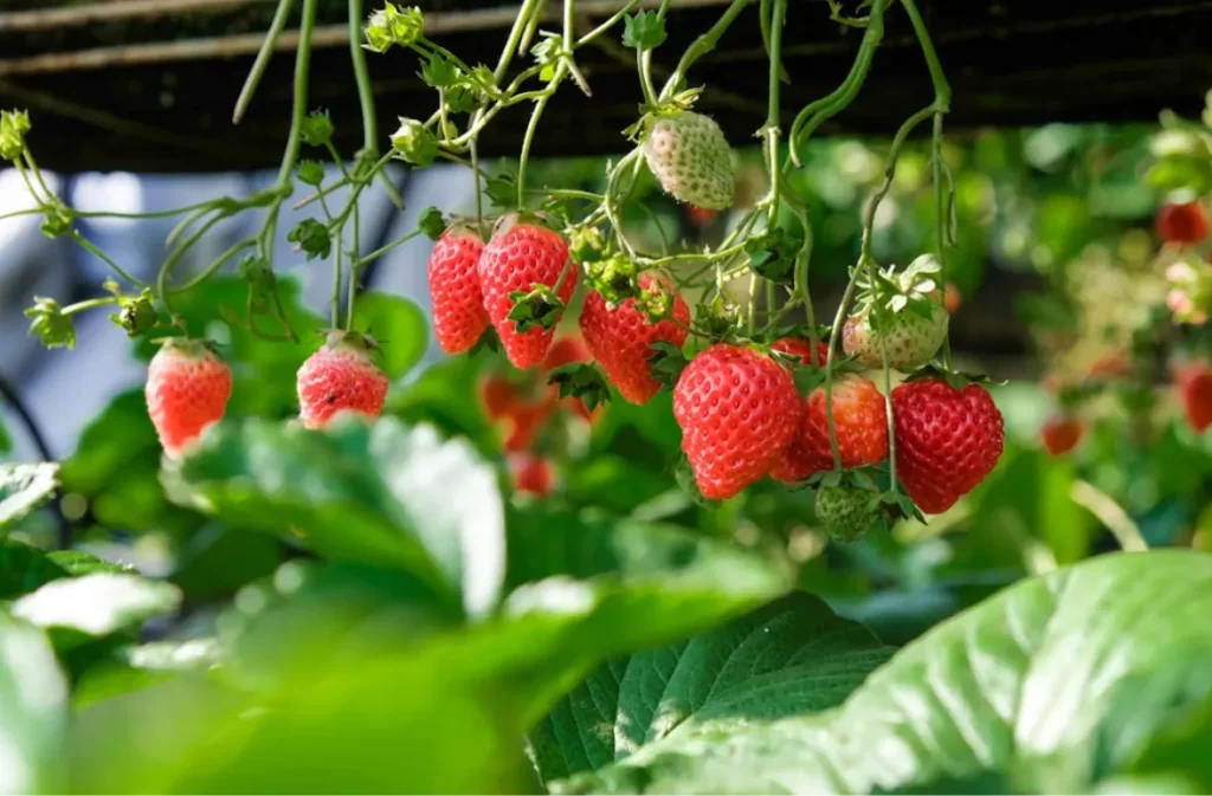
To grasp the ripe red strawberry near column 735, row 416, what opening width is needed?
around 0.032 m

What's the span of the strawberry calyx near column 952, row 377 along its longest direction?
around 0.027 m

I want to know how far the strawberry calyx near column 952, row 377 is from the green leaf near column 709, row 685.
around 0.104 m

